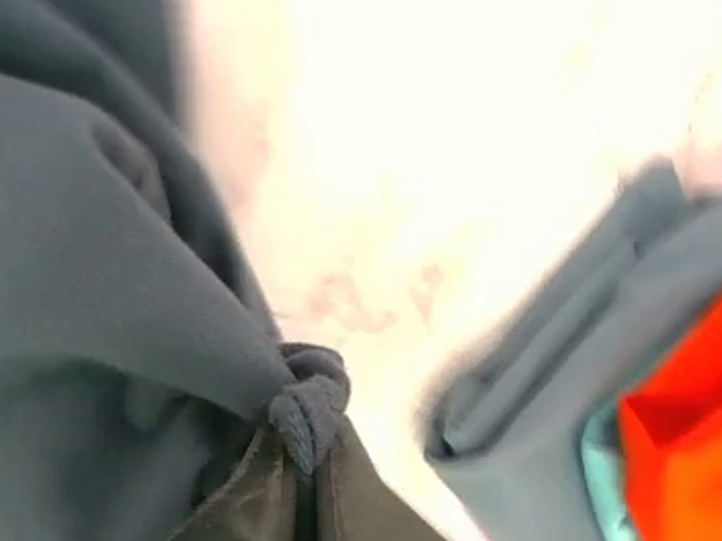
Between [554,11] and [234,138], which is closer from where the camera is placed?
[234,138]

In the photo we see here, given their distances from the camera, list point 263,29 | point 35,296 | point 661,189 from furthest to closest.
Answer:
point 661,189
point 263,29
point 35,296

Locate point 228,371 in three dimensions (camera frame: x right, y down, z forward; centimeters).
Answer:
(-2.4, 1.9, 14.6)

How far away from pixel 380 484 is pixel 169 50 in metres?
0.183

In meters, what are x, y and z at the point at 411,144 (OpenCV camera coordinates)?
(0.019, -0.049, 0.319)

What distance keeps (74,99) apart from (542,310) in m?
0.262

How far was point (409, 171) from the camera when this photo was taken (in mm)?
323

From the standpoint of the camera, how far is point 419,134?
12.58 inches

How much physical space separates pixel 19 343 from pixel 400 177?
7.26 inches

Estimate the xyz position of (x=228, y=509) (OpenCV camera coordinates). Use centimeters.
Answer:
(-1.6, 2.9, 9.4)

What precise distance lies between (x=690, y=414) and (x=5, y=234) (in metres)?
0.289

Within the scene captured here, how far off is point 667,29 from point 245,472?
349 mm

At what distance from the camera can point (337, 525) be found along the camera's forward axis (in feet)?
0.292

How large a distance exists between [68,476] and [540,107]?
25.1cm

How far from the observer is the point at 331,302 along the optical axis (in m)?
0.319

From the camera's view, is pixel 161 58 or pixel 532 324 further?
pixel 532 324

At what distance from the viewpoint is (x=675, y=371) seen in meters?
0.355

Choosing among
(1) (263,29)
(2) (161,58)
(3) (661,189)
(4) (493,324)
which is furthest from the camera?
(3) (661,189)

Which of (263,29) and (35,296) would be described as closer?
(35,296)

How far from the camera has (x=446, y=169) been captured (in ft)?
1.093

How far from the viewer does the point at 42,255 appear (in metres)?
0.165

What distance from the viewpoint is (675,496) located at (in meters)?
0.313

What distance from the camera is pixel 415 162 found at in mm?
323
